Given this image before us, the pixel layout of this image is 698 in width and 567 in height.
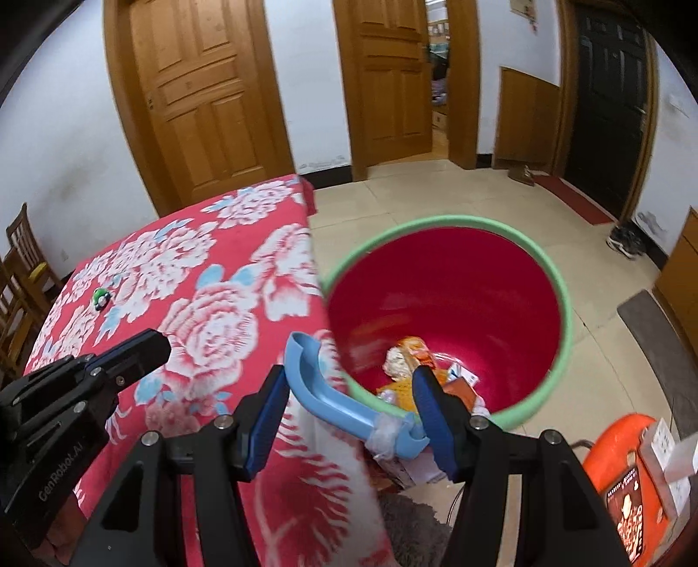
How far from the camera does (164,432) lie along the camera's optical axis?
13.6 centimetres

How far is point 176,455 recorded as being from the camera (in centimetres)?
6.0

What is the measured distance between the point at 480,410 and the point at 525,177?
1.962 metres

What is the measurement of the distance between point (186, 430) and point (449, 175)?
1944mm

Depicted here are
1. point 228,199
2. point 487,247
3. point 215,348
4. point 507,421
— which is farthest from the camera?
point 228,199

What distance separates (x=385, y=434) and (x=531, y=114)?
7.894 feet

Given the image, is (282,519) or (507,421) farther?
(507,421)

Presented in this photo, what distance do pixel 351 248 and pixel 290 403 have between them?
3.432ft

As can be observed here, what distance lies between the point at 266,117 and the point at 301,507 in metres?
1.811

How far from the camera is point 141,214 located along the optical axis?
132.5 cm

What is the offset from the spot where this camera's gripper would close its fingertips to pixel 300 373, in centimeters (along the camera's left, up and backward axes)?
(2.1, 0.8, 2.3)

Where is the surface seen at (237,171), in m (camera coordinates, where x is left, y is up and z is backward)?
(0.752, 0.889, -1.542)

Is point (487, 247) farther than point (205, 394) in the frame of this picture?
Yes

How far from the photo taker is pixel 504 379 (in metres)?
0.319

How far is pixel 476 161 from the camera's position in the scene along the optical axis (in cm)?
166.6

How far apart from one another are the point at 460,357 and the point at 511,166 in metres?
2.108

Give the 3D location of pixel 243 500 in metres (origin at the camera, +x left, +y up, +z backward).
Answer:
(0.058, -0.108, -0.109)

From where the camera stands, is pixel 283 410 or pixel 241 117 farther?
pixel 241 117

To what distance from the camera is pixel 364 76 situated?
1.287 metres

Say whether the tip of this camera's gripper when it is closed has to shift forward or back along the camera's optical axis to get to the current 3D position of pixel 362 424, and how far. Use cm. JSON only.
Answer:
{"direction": "back", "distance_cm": 2.8}

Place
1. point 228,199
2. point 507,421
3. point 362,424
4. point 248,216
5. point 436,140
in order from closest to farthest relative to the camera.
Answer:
point 362,424 → point 507,421 → point 248,216 → point 228,199 → point 436,140

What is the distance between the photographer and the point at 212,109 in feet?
3.859

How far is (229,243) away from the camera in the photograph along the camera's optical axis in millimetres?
280

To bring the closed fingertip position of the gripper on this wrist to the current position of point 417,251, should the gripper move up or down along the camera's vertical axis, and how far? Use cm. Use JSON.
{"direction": "up", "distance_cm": 10.0}

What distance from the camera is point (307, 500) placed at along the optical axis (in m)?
0.110

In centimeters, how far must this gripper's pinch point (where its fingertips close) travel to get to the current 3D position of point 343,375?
3.6

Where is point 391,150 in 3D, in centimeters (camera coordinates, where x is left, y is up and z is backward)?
(-32.5, 116.6, -179.5)
